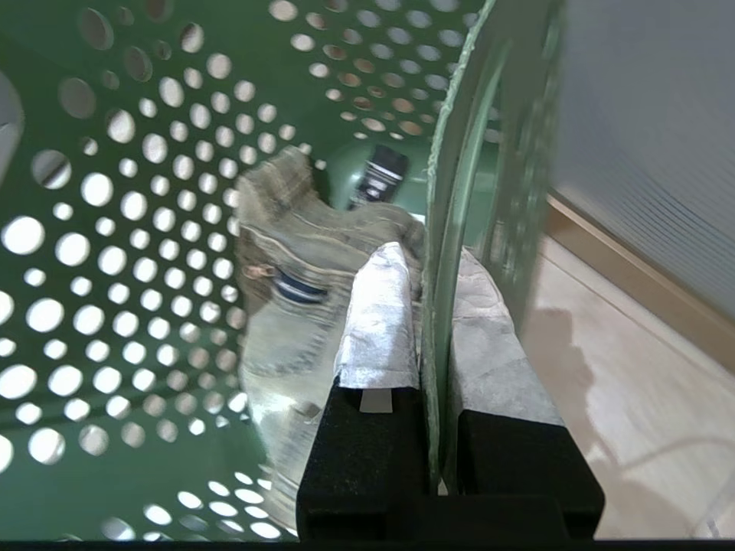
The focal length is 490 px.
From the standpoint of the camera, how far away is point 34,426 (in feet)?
0.829

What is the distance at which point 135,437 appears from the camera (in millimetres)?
293

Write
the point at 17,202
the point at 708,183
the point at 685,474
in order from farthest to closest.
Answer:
the point at 685,474 → the point at 708,183 → the point at 17,202

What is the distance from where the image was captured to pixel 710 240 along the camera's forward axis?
0.568 m

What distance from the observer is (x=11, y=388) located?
0.802 feet

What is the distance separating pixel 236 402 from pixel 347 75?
0.251 metres

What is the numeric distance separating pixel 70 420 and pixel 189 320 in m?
0.093

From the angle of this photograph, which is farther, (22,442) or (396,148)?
(396,148)

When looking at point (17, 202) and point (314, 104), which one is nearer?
point (17, 202)

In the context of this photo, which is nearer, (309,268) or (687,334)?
(309,268)

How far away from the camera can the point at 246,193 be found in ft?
1.170

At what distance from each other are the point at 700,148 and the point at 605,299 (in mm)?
372

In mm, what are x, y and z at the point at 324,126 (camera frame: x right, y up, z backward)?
(-35, 120, -396)

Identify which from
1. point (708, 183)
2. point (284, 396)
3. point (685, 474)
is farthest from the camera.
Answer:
point (685, 474)

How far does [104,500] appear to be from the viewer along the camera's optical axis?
0.857 ft

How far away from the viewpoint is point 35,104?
22.7 centimetres

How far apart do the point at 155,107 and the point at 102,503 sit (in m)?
0.219

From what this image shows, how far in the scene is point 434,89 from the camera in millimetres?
356

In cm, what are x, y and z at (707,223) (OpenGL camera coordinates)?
(38.3, 5.9, -54.1)

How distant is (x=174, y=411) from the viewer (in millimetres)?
320

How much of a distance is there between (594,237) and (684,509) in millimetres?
419

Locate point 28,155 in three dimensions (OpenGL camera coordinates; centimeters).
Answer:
(-15.9, 5.6, -23.1)

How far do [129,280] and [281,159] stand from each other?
0.147m
